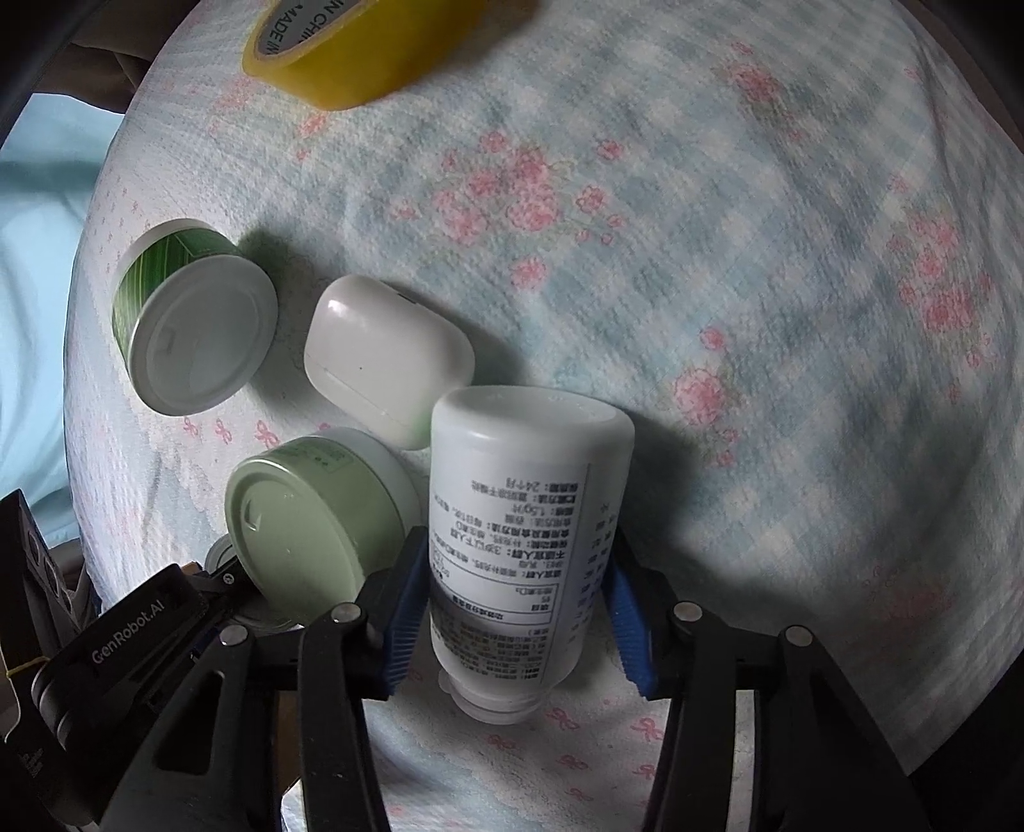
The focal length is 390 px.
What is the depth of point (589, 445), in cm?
7.3
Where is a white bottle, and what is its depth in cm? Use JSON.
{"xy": [528, 466], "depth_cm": 7.2}
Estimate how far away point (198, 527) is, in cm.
19.8
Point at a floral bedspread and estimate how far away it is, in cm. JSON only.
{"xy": [744, 223], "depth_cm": 7.9}
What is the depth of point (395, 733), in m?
0.184
